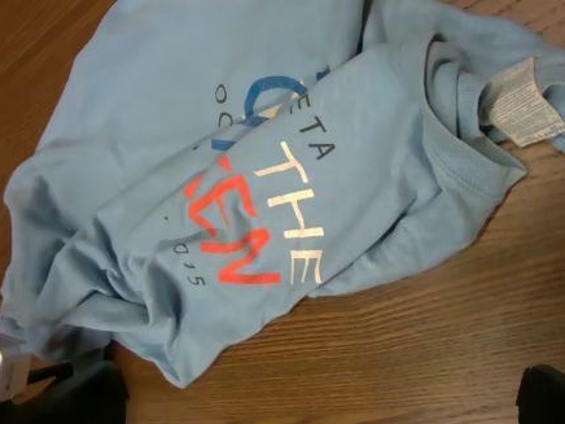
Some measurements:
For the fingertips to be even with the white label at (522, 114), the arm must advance 13.4 centimetres.
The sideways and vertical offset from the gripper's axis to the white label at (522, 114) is 9.6 centimetres to the right and 3.9 centimetres up.
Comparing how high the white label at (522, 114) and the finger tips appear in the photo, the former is higher.
